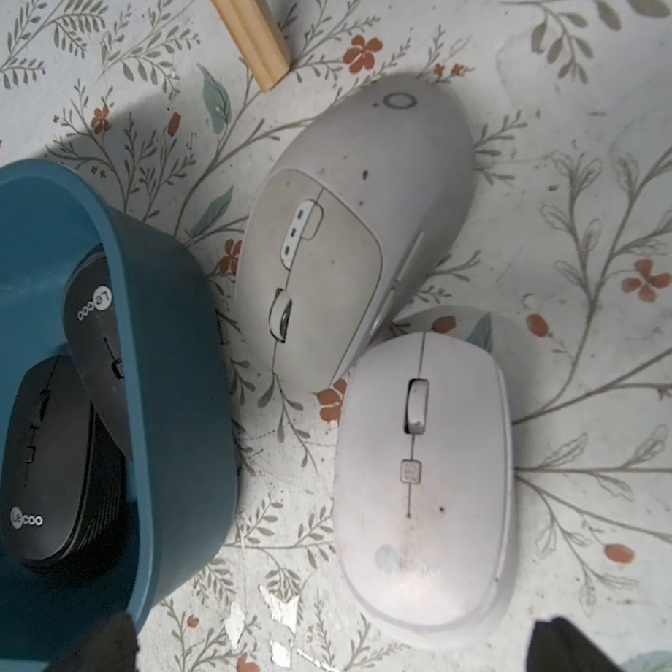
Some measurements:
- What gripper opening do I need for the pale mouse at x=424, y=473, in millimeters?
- 56 mm
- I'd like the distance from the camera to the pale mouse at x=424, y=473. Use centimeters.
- 15.2 cm
